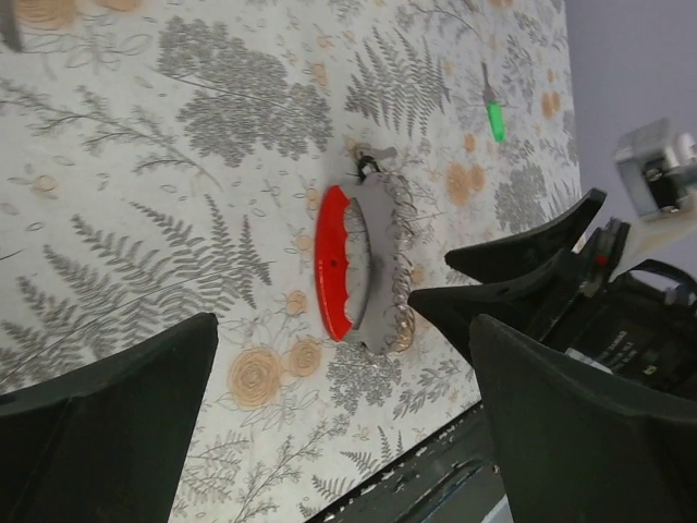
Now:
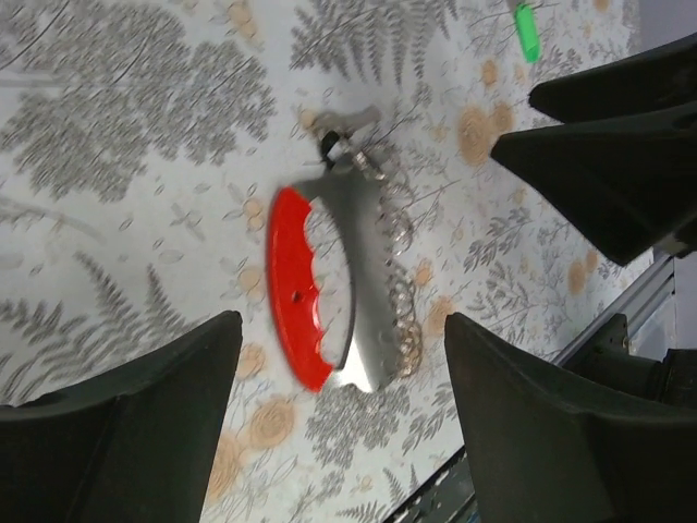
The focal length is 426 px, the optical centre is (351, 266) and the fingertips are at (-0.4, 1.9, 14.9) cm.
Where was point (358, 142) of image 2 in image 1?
[381, 167]
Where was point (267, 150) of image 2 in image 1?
[325, 159]
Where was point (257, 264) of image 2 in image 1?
[310, 234]
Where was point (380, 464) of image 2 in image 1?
[376, 421]
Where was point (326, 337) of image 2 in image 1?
[348, 301]
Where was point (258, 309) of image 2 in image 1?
[306, 267]
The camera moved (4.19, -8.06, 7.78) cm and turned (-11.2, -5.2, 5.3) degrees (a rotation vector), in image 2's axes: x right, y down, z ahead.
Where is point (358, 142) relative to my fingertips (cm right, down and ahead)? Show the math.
Same point in image 1: (381, 167)
Lens distortion: small
Corrected for the turn = (381, 167) rotated by (11.2, 5.2, -5.3) degrees = (410, 68)
Shift in y = 68 - 142 = -74 px
Pixels from centre = 68 - 266 = -198 px
Depth = (focal length * move down - pixels from centre * move ahead) / shift = (426 * (-8.06) - (-198) * 7.78) / (-74) = (-3433.56 - (-1540.44)) / (-74) = -1893.12 / (-74) = 25.6 cm
Right of the camera = (x - centre x) * depth / focal length = (358 - 351) * 25.6 / 426 = 0.4 cm
Down from the camera = (y - centre y) * depth / focal length = (142 - 266) * 25.6 / 426 = -7.5 cm
From the fingertips = (right, down, depth) - fingertips = (0.4, -7.5, 25.6) - (-0.4, 1.9, 14.9) = (0.8, -9.4, 10.7) cm
Would the fingertips close on that exact spot? no
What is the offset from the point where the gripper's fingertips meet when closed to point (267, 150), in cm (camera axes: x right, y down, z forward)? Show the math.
Same point in image 1: (325, 159)
Lens distortion: small
Corrected for the turn = (325, 159) rotated by (11.2, 5.2, -5.3) degrees = (349, 66)
Shift in y = 66 - 150 = -84 px
Pixels from centre = 66 - 266 = -200 px
Depth = (focal length * move down - pixels from centre * move ahead) / shift = (426 * (-8.06) - (-200) * 7.78) / (-84) = (-3433.56 - (-1556)) / (-84) = -1877.56 / (-84) = 22.4 cm
Right of the camera = (x - centre x) * depth / focal length = (267 - 351) * 22.4 / 426 = -4.4 cm
Down from the camera = (y - centre y) * depth / focal length = (150 - 266) * 22.4 / 426 = -6.1 cm
From the fingertips = (right, down, depth) - fingertips = (-4.4, -6.1, 22.4) - (-0.4, 1.9, 14.9) = (-4.0, -8.0, 7.5) cm
Would the fingertips close on that exact spot? no
